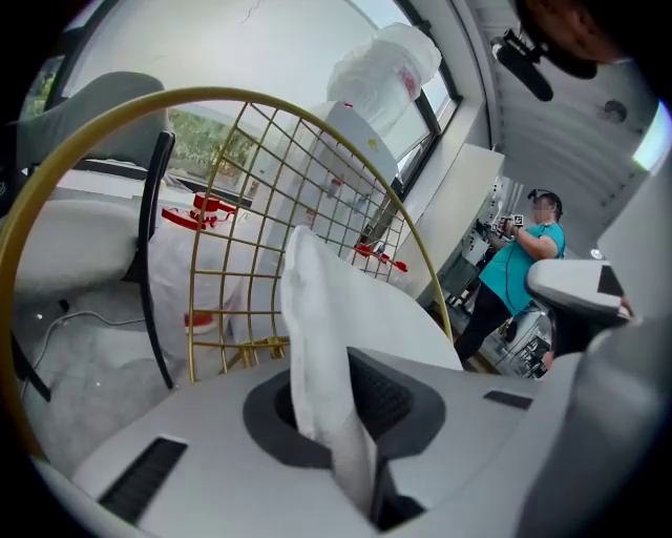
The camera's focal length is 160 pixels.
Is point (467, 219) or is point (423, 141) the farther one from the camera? Point (423, 141)
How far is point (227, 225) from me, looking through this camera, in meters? Approx. 0.338m
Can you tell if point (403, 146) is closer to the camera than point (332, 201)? No
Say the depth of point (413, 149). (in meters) Approx. 1.190m
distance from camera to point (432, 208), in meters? Approx. 1.138m
